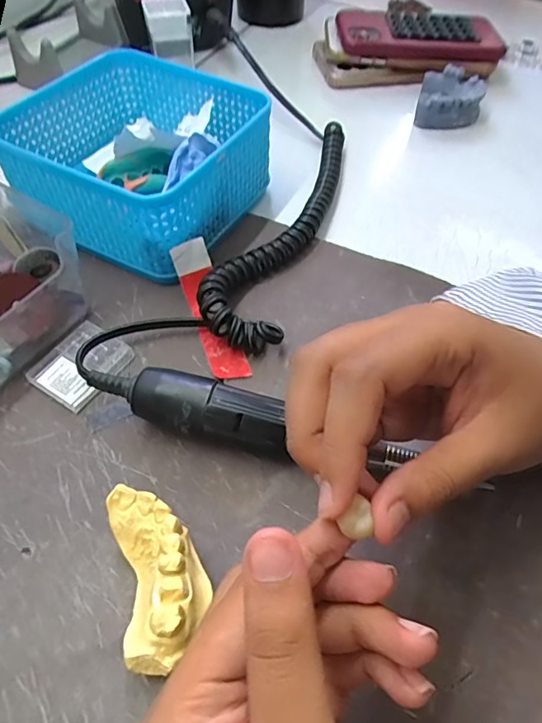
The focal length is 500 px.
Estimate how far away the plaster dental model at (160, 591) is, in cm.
20.1
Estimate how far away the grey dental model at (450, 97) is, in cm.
42.3
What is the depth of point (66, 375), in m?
0.260
